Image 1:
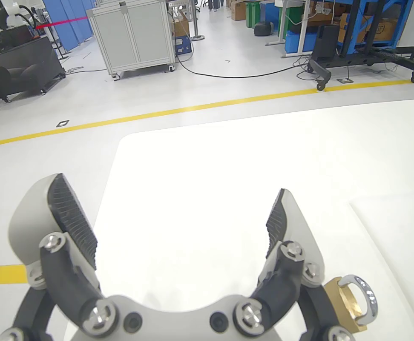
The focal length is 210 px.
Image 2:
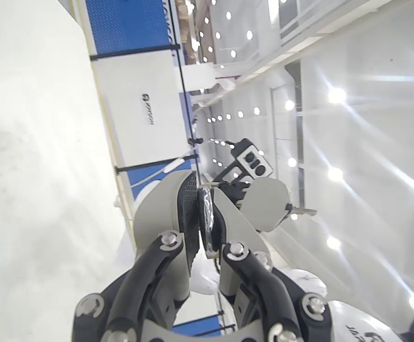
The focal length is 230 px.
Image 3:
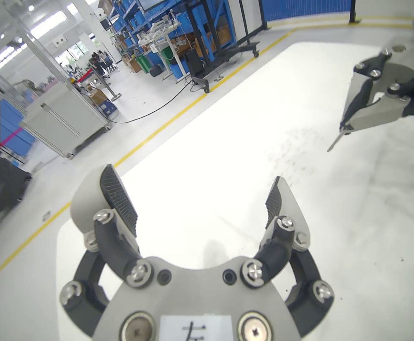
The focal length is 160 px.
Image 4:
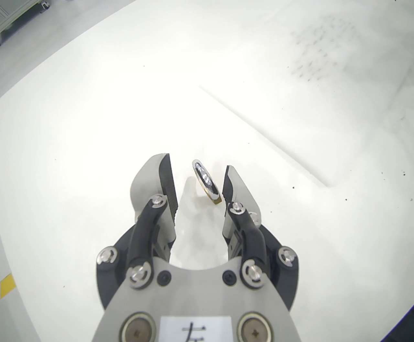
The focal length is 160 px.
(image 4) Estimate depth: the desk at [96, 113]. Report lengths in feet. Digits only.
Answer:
0.7
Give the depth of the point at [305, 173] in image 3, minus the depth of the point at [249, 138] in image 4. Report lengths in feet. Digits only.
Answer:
0.2
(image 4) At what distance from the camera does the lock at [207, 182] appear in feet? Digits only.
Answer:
0.4
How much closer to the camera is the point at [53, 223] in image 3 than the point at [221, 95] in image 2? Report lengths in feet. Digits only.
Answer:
31.3
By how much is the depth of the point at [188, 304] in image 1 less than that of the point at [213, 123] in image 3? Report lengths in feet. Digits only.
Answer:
0.7
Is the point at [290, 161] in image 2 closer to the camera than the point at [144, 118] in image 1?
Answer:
No.
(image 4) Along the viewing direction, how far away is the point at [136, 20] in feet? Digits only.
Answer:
0.8
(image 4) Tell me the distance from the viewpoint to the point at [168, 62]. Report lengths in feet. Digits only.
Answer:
0.7
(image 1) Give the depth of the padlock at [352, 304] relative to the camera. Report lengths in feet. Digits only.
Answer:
0.6
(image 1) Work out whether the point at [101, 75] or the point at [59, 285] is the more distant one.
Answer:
point at [101, 75]
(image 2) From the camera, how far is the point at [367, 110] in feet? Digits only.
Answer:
22.5
